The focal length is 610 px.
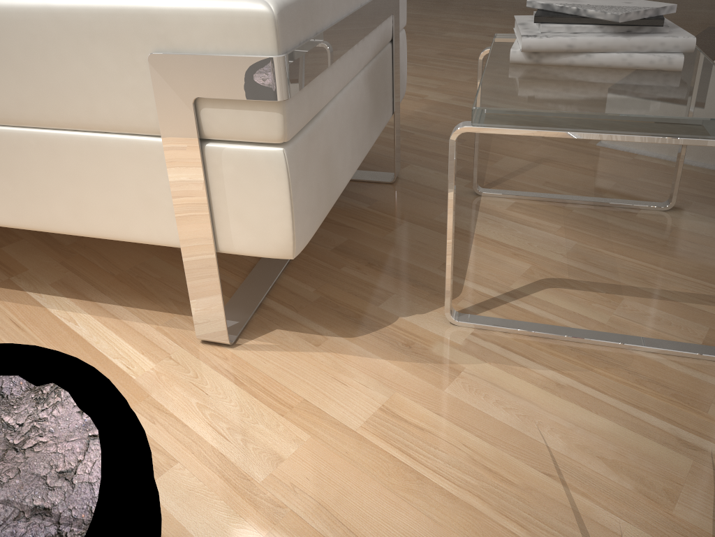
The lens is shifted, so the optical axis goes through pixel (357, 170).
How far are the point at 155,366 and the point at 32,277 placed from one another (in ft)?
1.43

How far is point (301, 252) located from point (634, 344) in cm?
66

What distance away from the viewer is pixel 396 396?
36.4 inches

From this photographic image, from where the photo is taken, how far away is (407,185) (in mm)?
1601

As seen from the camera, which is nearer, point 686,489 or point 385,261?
point 686,489

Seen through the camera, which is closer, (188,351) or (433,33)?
(188,351)

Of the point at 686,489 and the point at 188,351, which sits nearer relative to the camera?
the point at 686,489

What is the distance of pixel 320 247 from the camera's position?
1331 mm

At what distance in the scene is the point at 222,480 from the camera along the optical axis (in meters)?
0.80

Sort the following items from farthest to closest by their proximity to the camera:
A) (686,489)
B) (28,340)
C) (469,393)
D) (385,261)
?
(385,261)
(28,340)
(469,393)
(686,489)

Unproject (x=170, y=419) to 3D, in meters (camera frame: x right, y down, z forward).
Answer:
(-0.28, 0.36, 0.90)

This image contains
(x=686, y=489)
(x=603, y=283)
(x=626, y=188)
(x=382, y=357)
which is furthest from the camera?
(x=626, y=188)

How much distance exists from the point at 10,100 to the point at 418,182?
38.5 inches

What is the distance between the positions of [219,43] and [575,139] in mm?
1347

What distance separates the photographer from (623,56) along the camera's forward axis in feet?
3.48

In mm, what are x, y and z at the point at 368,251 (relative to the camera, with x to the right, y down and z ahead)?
(23, 173, 1307)

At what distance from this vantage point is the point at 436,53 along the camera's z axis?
116 inches

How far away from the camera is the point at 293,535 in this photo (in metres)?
0.73

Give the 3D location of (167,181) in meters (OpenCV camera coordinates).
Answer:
(-0.29, 0.02, 0.93)

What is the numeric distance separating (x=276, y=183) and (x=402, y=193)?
72 centimetres

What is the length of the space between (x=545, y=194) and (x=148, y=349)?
3.18 ft

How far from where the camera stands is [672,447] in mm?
822

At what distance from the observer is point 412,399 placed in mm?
917
